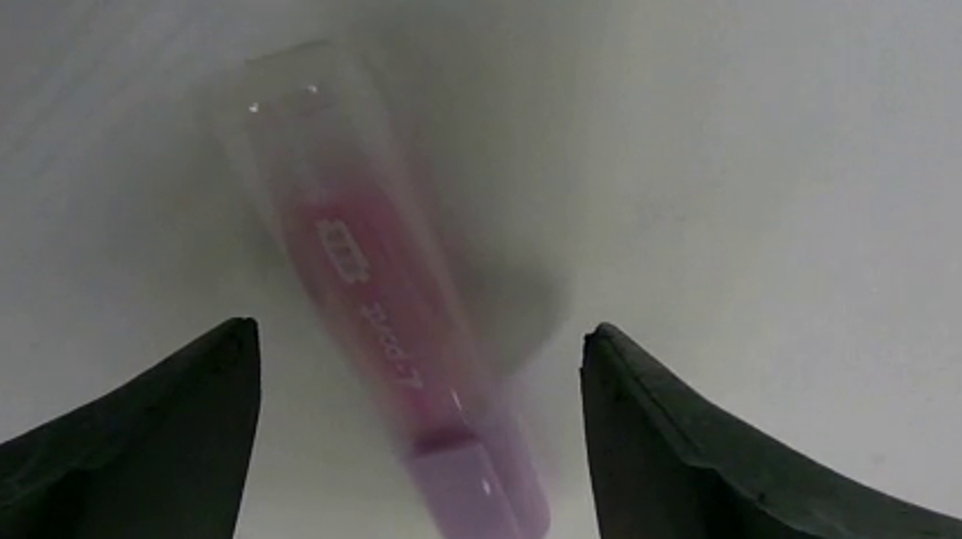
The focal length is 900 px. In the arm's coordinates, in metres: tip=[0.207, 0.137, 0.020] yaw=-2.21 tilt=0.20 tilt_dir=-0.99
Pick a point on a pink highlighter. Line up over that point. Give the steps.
Pink highlighter: at (307, 133)
Spot straight below the gripper: (416, 337)
Offset right in the image ≈ -0.016 m
Offset up in the image ≈ 0.034 m
Image right, in the arm's axes = (cos(yaw), sin(yaw)) = (cos(-2.21), sin(-2.21)) = (-0.597, -0.803)
Image up, in the arm's axes = (-sin(yaw), cos(yaw)) = (0.803, -0.597)
Move = offset right · image right + offset up · image up = -0.016 · (-0.597, -0.803) + 0.034 · (0.803, -0.597) = (0.037, -0.007) m
Target = tip + move = (0.207, 0.137) + (0.037, -0.007) = (0.244, 0.130) m
Distance to move = √(0.037² + (-0.007)²) = 0.038 m
Lined up to begin with (within 0.02 m)? 0.038 ≥ 0.02, so no
